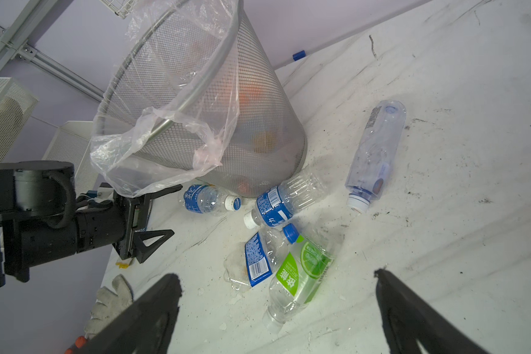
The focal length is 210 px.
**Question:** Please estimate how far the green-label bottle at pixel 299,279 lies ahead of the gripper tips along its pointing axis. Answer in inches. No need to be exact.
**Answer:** Approx. 5 in.

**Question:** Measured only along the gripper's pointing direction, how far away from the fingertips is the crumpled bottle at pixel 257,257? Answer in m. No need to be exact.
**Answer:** Around 0.20 m to go.

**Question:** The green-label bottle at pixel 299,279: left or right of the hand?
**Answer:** Confirmed: right.

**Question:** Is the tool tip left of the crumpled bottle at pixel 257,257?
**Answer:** no

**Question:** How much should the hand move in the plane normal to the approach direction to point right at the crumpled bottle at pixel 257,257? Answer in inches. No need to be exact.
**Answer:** The sideways and vertical offset from the gripper's axis to the crumpled bottle at pixel 257,257 is 1 in left and 9 in down.

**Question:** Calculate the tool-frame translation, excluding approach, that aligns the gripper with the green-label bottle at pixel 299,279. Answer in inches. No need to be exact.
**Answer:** The gripper should go 1 in right and 7 in down.

